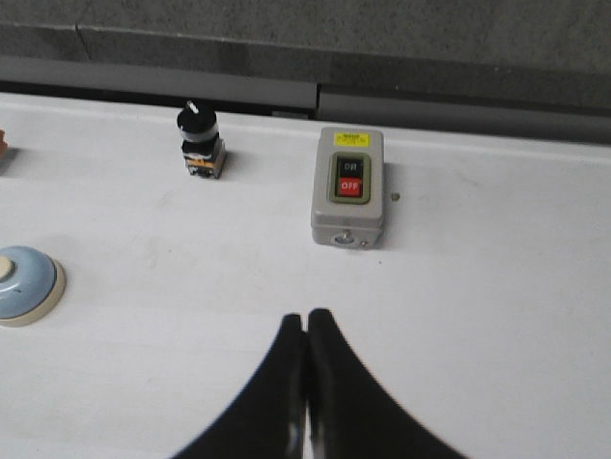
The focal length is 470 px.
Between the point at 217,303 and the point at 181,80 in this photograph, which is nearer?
the point at 217,303

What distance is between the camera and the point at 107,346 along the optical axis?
1.202 feet

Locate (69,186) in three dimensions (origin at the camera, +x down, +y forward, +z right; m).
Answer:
(-0.041, 0.448, -0.222)

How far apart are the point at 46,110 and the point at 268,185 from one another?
25.5cm

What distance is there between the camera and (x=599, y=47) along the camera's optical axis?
16.78 inches

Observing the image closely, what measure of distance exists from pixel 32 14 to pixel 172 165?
0.604 ft

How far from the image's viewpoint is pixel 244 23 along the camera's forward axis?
0.435 m

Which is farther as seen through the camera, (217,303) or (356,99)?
(356,99)

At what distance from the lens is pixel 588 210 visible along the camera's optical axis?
44.6 cm

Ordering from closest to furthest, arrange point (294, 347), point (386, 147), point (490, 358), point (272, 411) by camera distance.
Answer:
point (272, 411)
point (294, 347)
point (490, 358)
point (386, 147)

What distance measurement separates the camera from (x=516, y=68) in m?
0.411

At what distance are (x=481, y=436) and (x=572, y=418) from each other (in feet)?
0.227

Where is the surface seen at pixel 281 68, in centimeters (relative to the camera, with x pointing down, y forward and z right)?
(-14.9, 43.8, -2.2)

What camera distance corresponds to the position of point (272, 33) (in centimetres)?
42.9

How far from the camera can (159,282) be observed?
39.7cm

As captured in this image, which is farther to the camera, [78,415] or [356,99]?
[356,99]

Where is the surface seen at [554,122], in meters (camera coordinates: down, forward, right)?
(-0.107, 0.478, 0.249)

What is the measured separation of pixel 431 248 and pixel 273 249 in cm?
13.9

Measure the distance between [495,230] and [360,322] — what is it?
0.509 feet

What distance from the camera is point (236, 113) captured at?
52.0cm

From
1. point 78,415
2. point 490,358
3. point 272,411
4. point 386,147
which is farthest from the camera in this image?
point 386,147

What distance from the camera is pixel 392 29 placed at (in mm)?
436

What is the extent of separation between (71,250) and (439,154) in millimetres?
356
